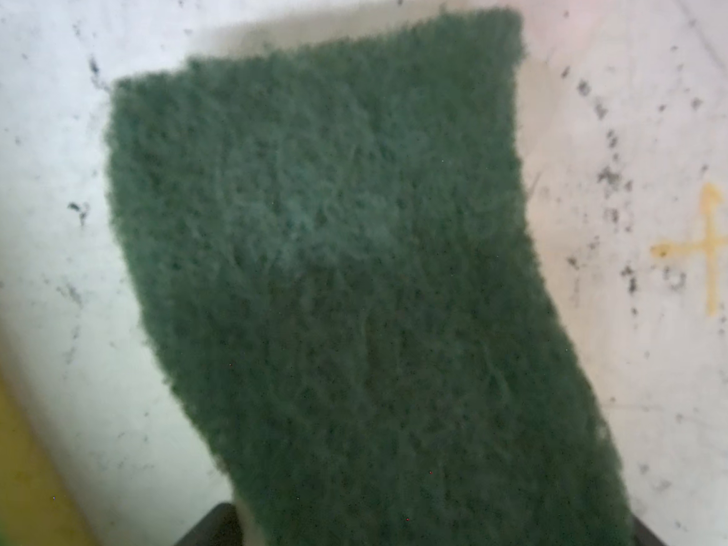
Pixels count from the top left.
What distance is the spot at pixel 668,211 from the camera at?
8.5 cm from the camera.
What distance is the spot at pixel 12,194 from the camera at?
9.9 cm from the camera.
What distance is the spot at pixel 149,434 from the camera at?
10.1 cm from the camera.
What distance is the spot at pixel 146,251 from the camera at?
9.1 cm from the camera.
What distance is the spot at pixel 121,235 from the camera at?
9.5 cm from the camera.
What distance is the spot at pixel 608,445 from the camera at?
8.9 cm from the camera.
